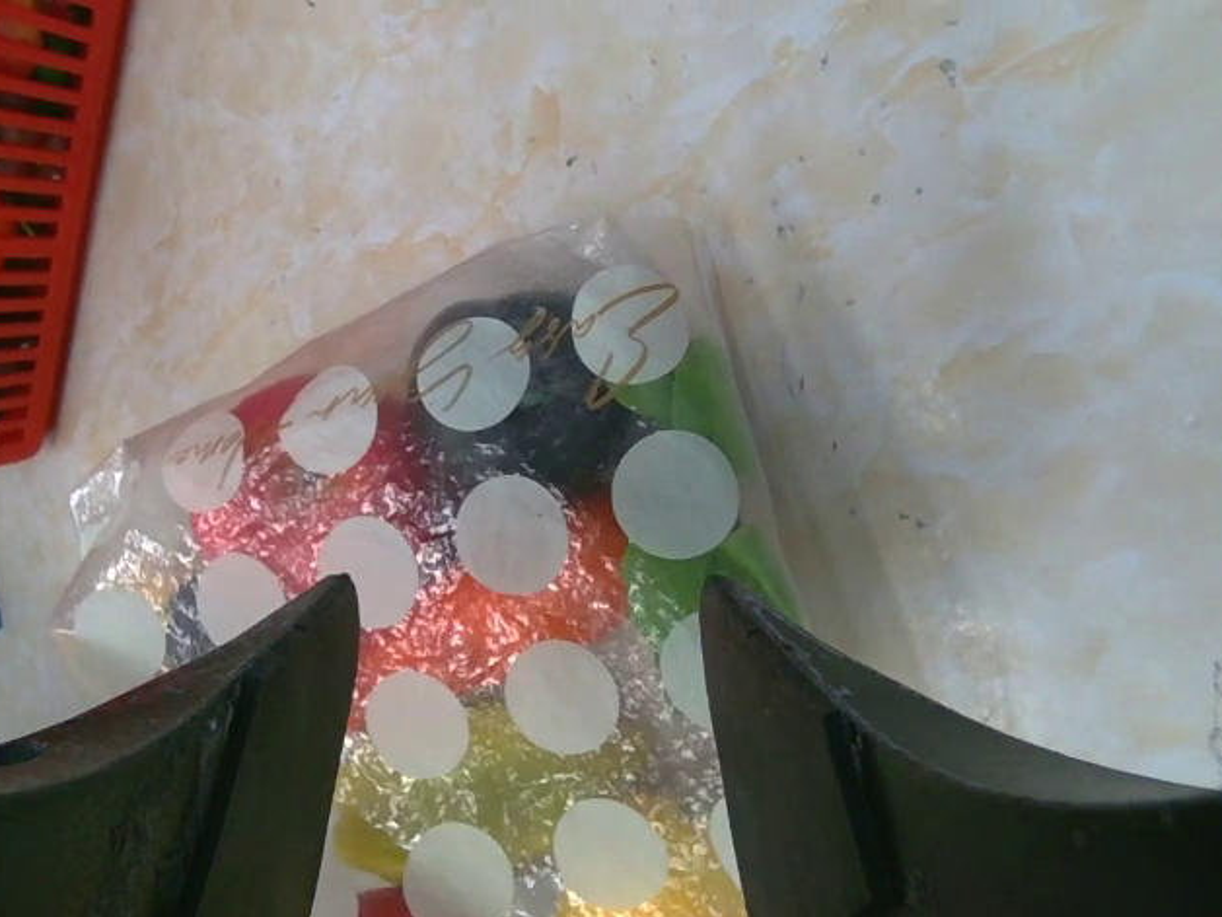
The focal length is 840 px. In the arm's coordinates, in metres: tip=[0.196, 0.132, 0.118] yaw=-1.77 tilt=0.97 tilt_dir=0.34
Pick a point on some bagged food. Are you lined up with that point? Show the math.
Bagged food: at (485, 456)
Where the gripper would land, going straight down: (659, 551)
Offset right in the image ≈ -0.041 m
Offset up in the image ≈ 0.020 m
Image right, in the arm's axes = (cos(yaw), sin(yaw)) = (cos(-1.77), sin(-1.77)) = (-0.198, -0.980)
Image up, in the arm's axes = (-sin(yaw), cos(yaw)) = (0.980, -0.198)
Move = offset right * image right + offset up * image up = -0.041 * (-0.198, -0.980) + 0.020 * (0.980, -0.198) = (0.028, 0.036) m
Goal = tip + move = (0.196, 0.132) + (0.028, 0.036) = (0.224, 0.168) m
Distance to move = sqrt(0.028^2 + 0.036^2) = 0.046 m
Lined up (within 0.02 m)? 0.046 >= 0.02, so no
